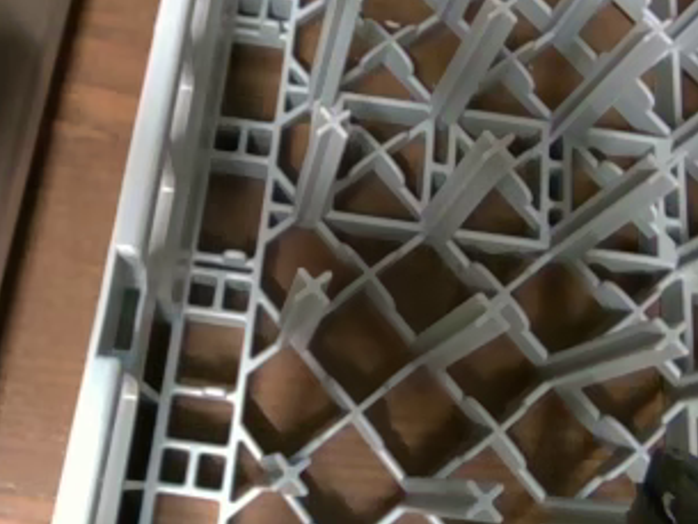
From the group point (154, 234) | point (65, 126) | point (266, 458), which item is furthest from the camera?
point (65, 126)

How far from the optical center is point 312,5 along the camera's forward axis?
338 mm

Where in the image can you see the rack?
(493,181)

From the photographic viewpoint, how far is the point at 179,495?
0.876 feet

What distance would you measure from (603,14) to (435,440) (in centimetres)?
21.9

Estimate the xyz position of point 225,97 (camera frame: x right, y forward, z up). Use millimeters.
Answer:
(-56, 326, 73)

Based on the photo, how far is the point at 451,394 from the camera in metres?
0.301

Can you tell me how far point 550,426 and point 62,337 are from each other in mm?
199

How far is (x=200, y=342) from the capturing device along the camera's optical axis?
0.292 meters

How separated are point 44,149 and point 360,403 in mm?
175

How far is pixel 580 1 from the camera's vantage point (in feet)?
1.088

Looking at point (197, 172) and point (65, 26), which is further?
point (65, 26)

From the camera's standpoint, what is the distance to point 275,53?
1.103ft

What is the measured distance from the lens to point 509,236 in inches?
12.59

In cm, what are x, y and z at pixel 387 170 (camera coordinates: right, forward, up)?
(1.5, 31.5, 3.8)

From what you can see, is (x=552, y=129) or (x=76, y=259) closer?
(x=76, y=259)

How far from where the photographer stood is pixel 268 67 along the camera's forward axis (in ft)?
1.095

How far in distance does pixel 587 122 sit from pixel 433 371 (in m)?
0.125
